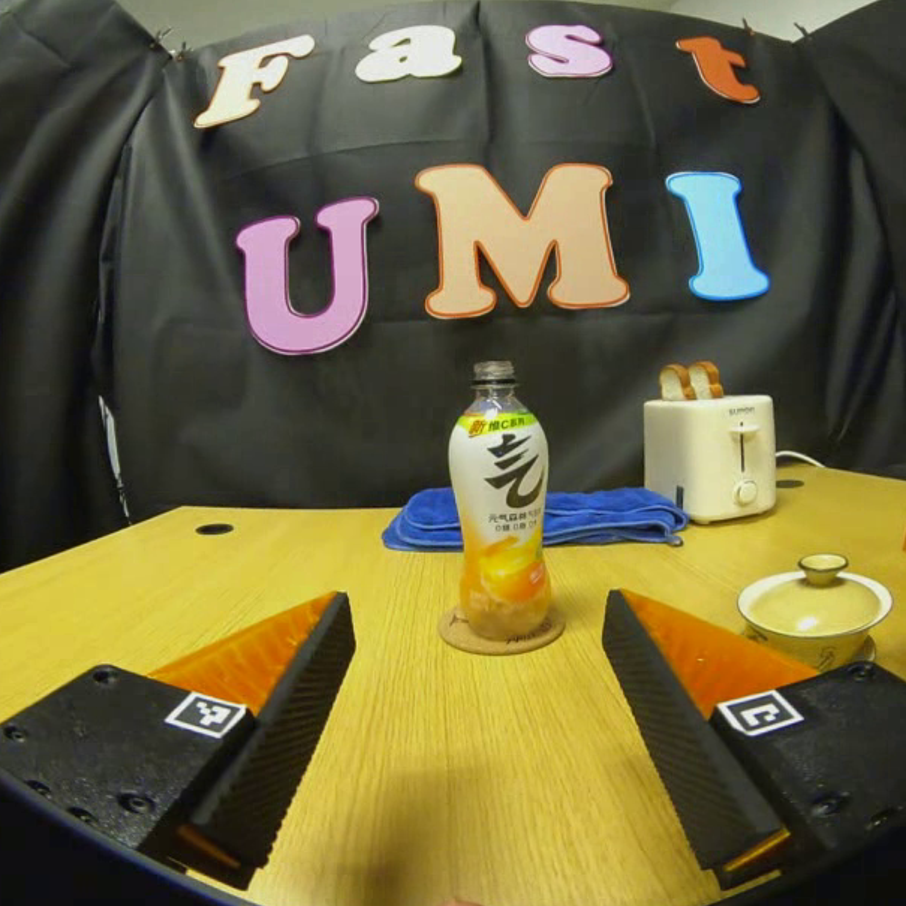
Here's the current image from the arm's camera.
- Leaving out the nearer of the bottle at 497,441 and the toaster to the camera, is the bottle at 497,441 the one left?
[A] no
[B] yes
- A
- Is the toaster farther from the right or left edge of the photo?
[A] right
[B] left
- B
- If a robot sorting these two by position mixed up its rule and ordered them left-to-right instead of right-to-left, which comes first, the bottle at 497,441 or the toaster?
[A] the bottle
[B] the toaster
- A
